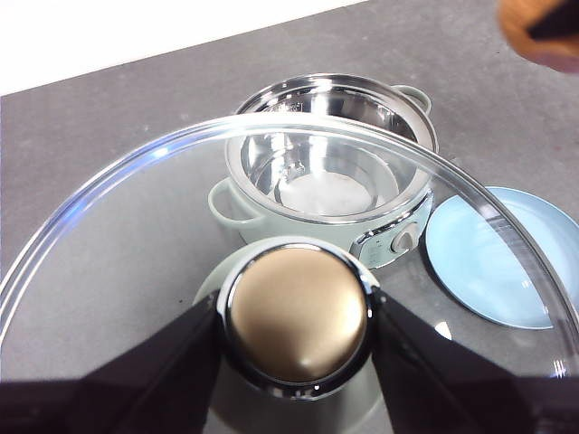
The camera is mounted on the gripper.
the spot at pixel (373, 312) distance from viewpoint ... 115 millimetres
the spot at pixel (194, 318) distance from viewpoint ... 106 millimetres
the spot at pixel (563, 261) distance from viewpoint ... 501 millimetres
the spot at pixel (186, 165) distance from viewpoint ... 629 millimetres
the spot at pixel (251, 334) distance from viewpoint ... 103 millimetres
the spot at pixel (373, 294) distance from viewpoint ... 121 millimetres
